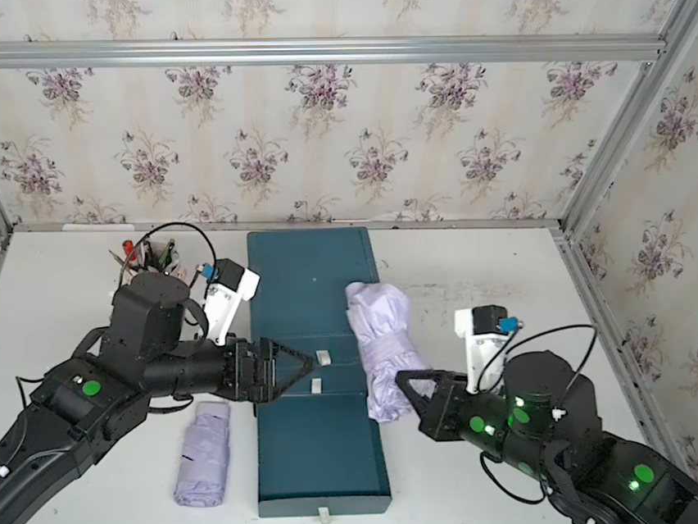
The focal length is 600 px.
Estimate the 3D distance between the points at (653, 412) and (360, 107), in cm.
73.0
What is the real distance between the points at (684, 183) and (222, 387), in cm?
84.7
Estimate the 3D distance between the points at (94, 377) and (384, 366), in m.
0.34
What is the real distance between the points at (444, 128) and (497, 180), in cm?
17.9
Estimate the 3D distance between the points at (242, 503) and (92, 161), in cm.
69.3
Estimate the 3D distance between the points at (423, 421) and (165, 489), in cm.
43.9
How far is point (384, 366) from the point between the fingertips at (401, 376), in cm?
2.3
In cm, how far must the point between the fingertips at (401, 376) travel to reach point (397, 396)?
2.9
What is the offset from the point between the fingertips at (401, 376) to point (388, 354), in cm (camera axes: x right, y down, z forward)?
-1.5, -2.6, 0.0
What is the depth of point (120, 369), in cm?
55.6
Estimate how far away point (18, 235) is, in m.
1.24
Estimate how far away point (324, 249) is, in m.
0.89
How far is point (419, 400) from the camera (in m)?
0.67
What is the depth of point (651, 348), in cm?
105.7
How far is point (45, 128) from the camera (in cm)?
108.9
